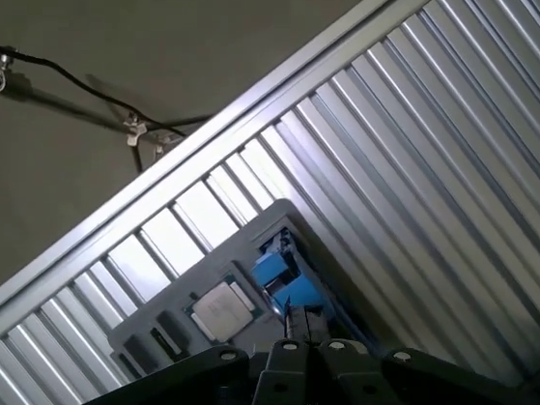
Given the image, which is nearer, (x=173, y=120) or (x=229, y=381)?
(x=229, y=381)

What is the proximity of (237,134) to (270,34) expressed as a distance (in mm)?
878

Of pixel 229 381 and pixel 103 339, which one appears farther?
pixel 103 339

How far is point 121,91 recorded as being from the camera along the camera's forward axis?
3.699 feet

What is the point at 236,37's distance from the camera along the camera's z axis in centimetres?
112.1

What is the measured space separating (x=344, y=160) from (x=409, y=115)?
2.88 inches

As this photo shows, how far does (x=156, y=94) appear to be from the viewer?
1.123 m

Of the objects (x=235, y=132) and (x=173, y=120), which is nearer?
(x=235, y=132)

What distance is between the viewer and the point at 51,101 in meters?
1.144

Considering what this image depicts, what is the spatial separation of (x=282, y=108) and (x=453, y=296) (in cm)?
23.6

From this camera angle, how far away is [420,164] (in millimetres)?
351

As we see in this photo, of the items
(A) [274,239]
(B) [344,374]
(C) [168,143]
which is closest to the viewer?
(B) [344,374]

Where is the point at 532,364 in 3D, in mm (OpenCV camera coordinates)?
(242, 150, 345)

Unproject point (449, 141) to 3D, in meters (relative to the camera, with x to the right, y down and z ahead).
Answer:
(0.165, -0.056, 0.350)

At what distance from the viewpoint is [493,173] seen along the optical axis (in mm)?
348

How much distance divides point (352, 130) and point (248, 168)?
0.101 metres

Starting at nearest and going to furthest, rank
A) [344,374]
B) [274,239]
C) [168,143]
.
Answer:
[344,374], [274,239], [168,143]

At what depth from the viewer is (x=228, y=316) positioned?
0.334 meters

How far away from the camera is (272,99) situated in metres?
0.354

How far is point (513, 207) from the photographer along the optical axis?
34.7 centimetres

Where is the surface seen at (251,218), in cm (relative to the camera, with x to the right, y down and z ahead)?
(-1.7, 1.5, 34.8)

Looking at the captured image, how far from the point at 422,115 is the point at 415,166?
0.157 ft

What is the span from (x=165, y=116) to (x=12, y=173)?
1.635 ft
